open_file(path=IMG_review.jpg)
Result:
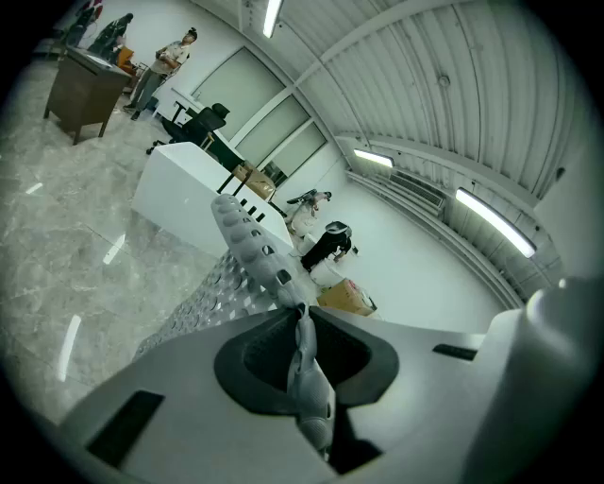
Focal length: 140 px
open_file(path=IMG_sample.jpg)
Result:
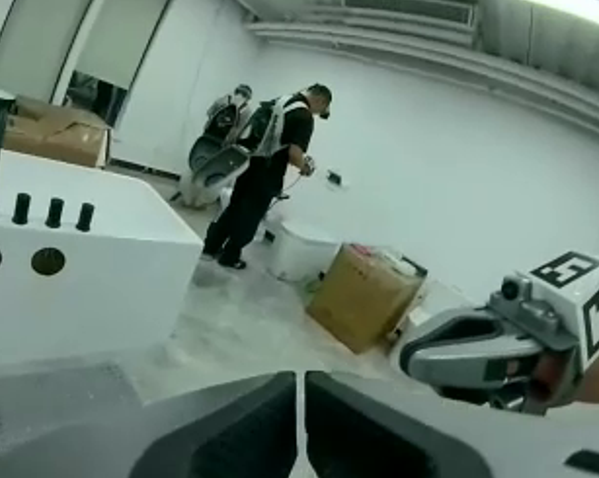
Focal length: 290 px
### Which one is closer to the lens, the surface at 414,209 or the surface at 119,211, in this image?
Going with the surface at 119,211.

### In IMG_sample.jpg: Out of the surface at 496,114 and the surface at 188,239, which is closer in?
The surface at 188,239 is nearer the lens.

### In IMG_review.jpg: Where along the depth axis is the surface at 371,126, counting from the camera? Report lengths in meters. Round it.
Maybe 2.1 m.

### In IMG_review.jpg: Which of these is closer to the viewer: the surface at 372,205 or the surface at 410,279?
That's the surface at 410,279.

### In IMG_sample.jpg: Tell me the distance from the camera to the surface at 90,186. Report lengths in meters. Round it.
Its depth is about 1.1 m.

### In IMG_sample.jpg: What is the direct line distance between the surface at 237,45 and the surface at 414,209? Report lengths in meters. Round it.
~3.3 m

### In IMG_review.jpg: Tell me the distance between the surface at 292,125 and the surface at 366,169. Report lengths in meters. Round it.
Approximately 2.4 m.

